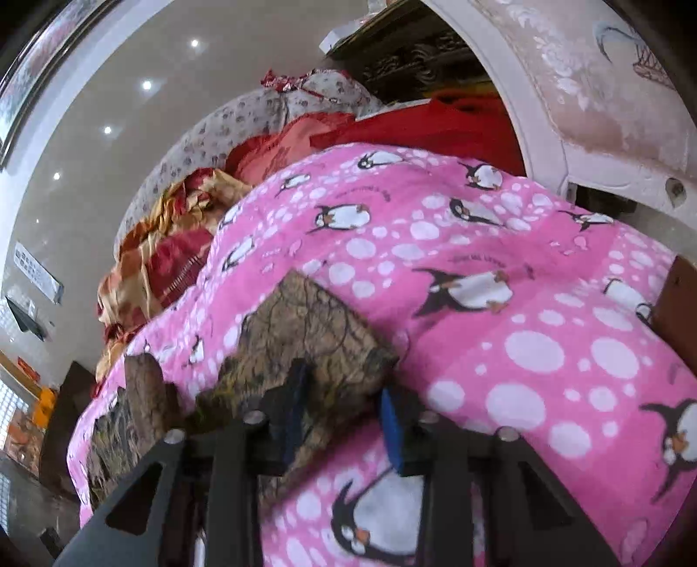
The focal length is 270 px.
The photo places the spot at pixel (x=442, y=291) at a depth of 11.9 centimeters.
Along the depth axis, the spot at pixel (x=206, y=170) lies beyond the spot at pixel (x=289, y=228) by 44.5 centimeters.
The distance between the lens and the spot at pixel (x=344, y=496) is 8.4 centimeters.
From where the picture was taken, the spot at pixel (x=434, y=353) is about 10.2 centimeters away.
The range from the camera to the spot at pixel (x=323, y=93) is 66.6 centimeters.
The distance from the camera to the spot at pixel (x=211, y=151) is 68.9 centimeters.
